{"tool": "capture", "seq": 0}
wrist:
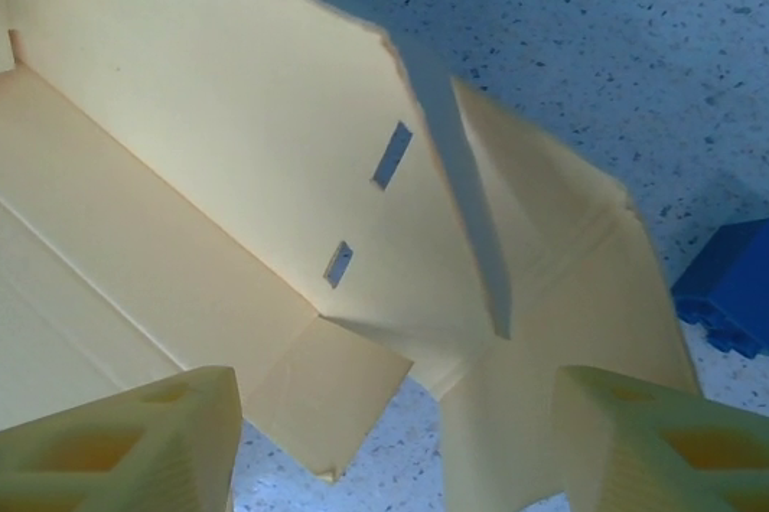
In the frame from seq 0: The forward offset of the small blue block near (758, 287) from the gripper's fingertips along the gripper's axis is 9.3 centimeters.
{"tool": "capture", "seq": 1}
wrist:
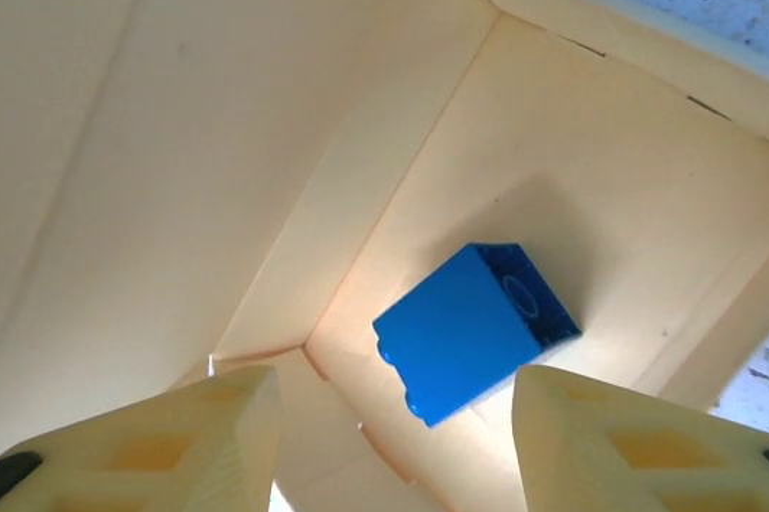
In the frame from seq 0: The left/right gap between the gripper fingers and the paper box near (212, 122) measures 5.0 centimeters left.
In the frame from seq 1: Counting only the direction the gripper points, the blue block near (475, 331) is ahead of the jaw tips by 4.2 centimeters.
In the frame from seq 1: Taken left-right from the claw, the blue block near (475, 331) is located 2.0 centimeters right.
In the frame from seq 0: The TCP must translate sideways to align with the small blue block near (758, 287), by 12.9 centimeters right.
